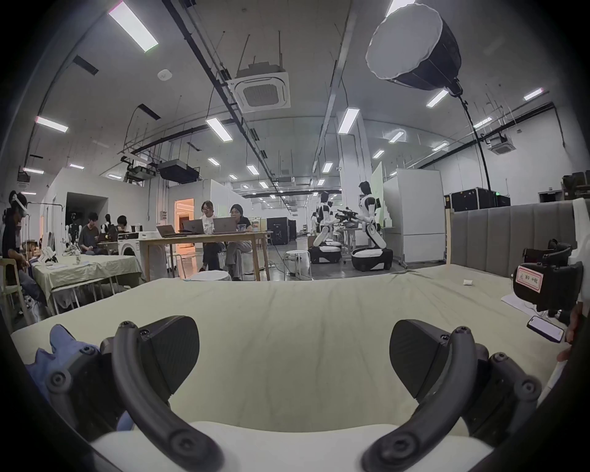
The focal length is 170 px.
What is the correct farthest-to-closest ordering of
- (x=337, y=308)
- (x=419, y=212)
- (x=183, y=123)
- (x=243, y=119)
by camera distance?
(x=183, y=123), (x=243, y=119), (x=419, y=212), (x=337, y=308)

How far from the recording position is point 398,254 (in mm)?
2922

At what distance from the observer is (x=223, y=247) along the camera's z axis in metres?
2.525

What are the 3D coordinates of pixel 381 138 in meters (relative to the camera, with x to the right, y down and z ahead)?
(3.616, -4.104, 6.048)

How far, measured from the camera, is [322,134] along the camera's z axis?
18.098ft

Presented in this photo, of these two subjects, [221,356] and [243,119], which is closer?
[221,356]

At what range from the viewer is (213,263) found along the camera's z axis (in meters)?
2.379

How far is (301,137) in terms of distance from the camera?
269.85 inches

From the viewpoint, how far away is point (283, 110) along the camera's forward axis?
509.0cm

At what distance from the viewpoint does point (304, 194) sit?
8.527 m

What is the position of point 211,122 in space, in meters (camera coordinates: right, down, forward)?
(-1.969, -2.689, 3.246)

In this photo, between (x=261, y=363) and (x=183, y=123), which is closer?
(x=261, y=363)

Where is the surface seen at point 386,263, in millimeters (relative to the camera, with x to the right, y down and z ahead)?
(1494, 447, 2619)

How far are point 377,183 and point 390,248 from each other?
4.748 feet

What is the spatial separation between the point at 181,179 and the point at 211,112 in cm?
312.7

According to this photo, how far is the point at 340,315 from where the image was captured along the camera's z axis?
1.662ft

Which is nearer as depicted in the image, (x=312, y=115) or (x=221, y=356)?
(x=221, y=356)

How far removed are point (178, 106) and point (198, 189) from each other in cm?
344.8

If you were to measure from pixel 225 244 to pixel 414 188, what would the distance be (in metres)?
3.337

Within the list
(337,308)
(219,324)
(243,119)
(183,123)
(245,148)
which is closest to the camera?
(219,324)

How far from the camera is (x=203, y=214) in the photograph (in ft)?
8.289

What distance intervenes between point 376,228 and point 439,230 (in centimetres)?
129.7

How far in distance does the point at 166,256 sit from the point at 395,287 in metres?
2.960
